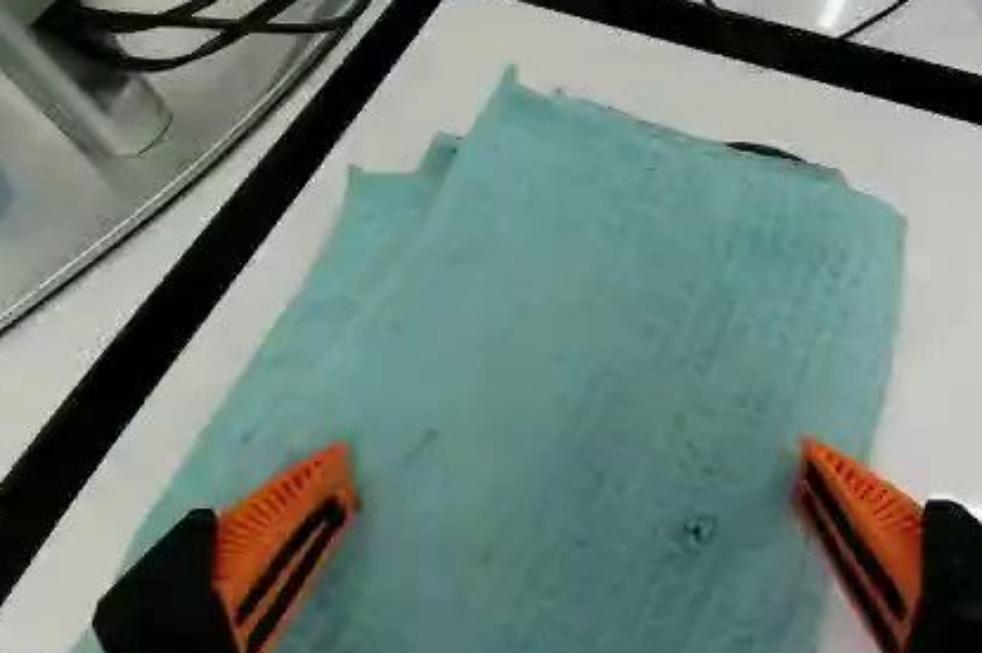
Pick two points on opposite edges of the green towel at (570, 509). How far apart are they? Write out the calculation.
Real size ≈ 20.1 cm
Endpoints: (221, 409), (821, 581)
Size in pixels = √((821 - 221)² + (581 - 409)²) = 624 px
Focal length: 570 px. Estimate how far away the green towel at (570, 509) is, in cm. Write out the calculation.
Distance = focal length × real size / size in pixels = 570 × 20.1 / 624 = 18.4 cm
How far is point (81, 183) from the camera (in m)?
0.295
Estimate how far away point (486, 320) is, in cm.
20.1
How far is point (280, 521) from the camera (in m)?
0.139
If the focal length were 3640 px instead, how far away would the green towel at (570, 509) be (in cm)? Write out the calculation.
Distance = focal length × real size / size in pixels = 3640 × 20.1 / 624 = 117.2 cm
